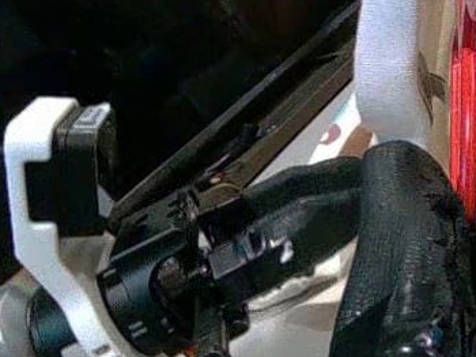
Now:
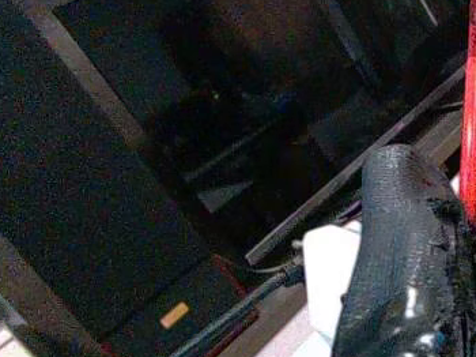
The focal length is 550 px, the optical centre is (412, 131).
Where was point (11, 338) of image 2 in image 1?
out of view
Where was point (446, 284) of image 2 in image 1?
on the gripper
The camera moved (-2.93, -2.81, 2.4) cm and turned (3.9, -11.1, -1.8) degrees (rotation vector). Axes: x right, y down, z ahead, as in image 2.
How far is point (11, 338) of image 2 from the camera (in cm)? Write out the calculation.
Match in image 1: out of view, so can't triangulate
Depth ≈ 87.8 cm
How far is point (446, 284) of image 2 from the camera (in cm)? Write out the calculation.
Match in image 1: it moves with the camera, so can't triangulate
Depth ≈ 6.3 cm
